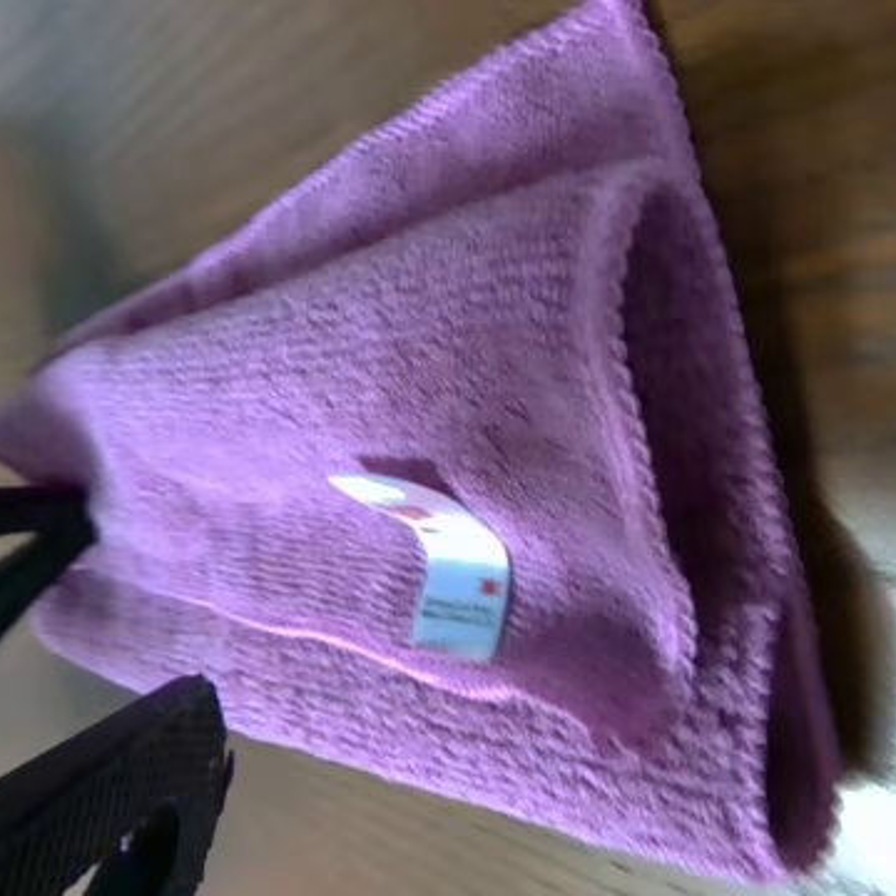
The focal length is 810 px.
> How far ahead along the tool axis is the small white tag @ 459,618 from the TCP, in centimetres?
3.2 centimetres
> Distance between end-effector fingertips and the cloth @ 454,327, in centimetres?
5.3 centimetres
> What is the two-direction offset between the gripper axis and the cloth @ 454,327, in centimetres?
left 1.4 centimetres / up 4.1 centimetres
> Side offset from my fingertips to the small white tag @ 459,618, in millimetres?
left 16 millimetres
